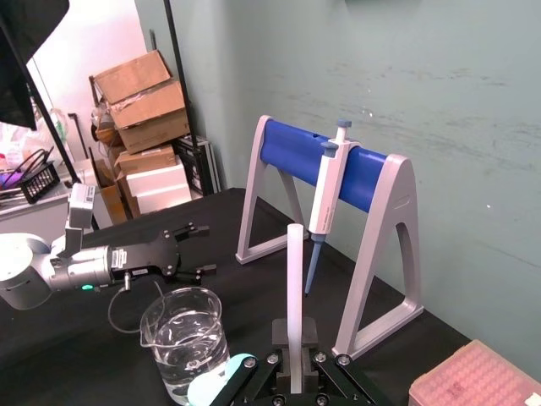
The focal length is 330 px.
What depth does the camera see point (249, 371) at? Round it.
I'd say 14 cm.
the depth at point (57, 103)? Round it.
Close to 218 cm.
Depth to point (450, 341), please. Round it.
It's roughly 46 cm from the lens.
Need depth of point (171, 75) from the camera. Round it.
I'd estimate 174 cm.
